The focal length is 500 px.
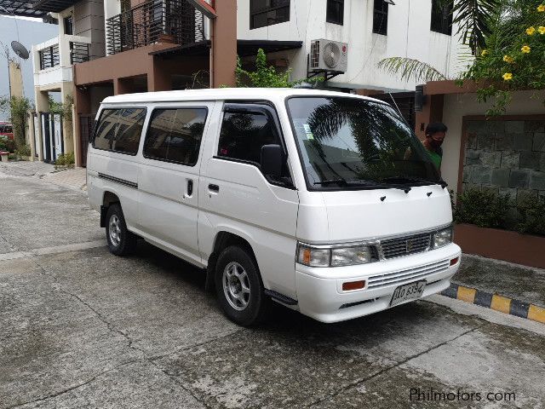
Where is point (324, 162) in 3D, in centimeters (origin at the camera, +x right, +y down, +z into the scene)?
(41, -33, 390)

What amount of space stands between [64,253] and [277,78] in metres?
5.26

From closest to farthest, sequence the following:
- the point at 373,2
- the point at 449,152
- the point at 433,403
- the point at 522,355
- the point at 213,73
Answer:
the point at 433,403
the point at 522,355
the point at 449,152
the point at 213,73
the point at 373,2

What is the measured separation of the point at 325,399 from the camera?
3.29m

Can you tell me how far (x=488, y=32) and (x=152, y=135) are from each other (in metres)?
4.44

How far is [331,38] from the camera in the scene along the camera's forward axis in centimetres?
1238

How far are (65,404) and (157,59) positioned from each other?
11358mm

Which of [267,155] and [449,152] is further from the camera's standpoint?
[449,152]

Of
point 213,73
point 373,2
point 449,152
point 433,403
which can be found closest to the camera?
point 433,403

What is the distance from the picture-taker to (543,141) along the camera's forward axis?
6461 mm

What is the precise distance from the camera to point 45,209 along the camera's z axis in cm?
1054

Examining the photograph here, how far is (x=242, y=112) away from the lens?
442 cm

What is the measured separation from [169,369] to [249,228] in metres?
1.27

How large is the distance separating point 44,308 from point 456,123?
6034 millimetres

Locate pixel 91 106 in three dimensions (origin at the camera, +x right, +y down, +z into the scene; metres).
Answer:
(-6.86, -3.70, 18.88)

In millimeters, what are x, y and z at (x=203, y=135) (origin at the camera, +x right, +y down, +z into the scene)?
(-655, -655, 4758)

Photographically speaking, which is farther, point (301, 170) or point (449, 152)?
point (449, 152)

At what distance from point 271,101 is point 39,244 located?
4.95 meters

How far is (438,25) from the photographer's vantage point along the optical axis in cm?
1520

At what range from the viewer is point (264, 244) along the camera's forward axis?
3.98 meters

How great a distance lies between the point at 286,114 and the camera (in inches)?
157

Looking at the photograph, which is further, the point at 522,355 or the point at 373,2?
the point at 373,2

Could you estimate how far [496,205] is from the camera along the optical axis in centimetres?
668
